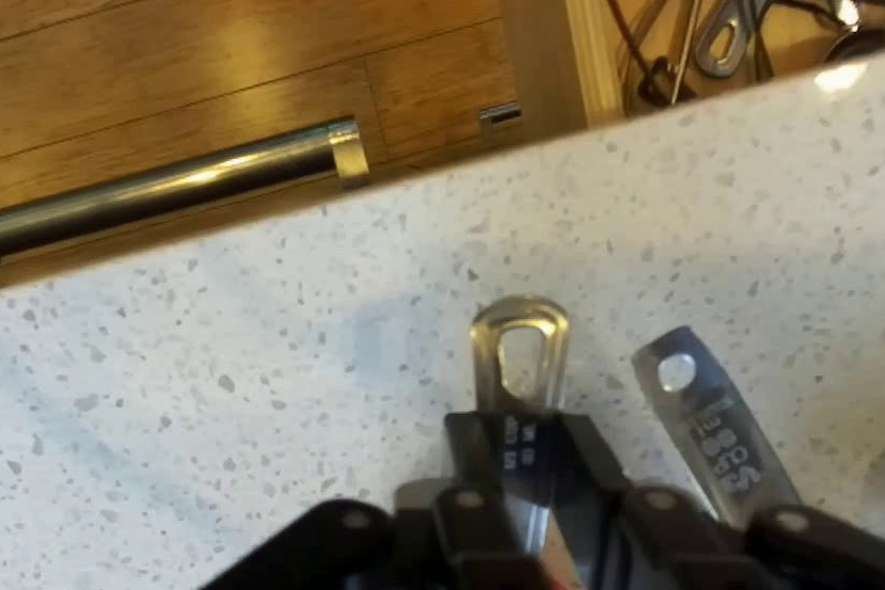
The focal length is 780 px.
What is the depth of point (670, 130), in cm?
19.0
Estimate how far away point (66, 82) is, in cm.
105.0
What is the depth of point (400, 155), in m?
1.084
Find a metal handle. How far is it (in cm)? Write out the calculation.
Pixel: (694, 398)
Opposite edges: (679, 450), (747, 409)
Span in pixels = √((747 − 679)² + (450 − 409)²) = 79 px
Physical span ≈ 1.8 cm
Depth = focal length × physical span / span in pixels = 780 × 1.8 / 79 = 17.8 cm
